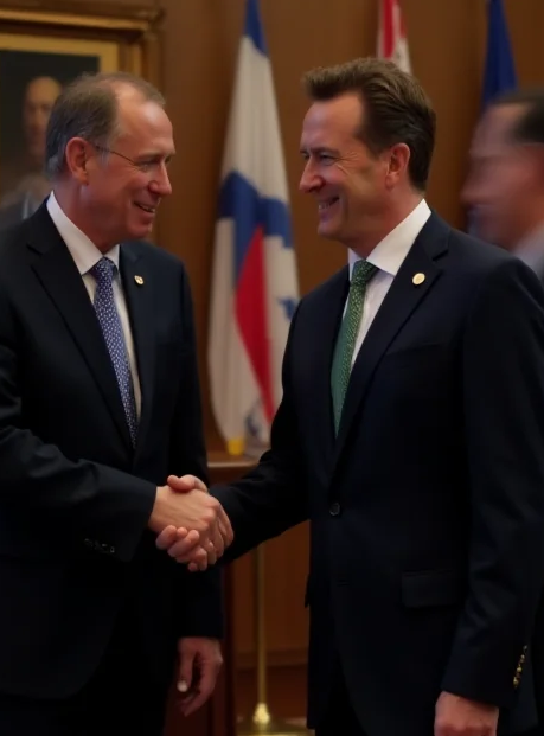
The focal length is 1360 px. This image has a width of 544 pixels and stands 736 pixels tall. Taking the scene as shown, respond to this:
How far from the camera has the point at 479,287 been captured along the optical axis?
2231 mm

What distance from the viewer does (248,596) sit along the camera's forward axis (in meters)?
6.32

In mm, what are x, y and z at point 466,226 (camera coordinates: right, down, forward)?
(960, -697, 6738)

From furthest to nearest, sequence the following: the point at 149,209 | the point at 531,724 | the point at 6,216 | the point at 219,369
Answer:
the point at 219,369
the point at 6,216
the point at 149,209
the point at 531,724

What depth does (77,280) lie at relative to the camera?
8.43 ft

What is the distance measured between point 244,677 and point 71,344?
402cm

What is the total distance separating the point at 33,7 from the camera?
19.0ft

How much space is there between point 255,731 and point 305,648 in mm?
899

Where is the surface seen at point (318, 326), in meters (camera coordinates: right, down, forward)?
(0.09, -0.08, 2.54)

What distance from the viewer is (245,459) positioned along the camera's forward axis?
4760mm

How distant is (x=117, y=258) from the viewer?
2722mm

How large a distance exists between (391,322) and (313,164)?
391 millimetres

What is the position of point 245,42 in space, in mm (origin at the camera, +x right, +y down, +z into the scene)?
(-116, -1446, 6032)

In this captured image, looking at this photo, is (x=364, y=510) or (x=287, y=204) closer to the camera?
(x=364, y=510)

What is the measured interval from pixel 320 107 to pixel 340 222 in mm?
232

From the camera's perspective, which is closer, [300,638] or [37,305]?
[37,305]

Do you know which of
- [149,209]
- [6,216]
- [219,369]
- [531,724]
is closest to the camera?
[531,724]

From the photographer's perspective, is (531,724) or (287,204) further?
(287,204)

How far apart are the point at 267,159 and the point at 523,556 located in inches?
163

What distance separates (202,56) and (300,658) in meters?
2.84

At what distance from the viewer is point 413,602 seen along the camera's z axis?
2.22 m

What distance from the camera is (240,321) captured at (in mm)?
6014

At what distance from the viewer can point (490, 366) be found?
217 cm
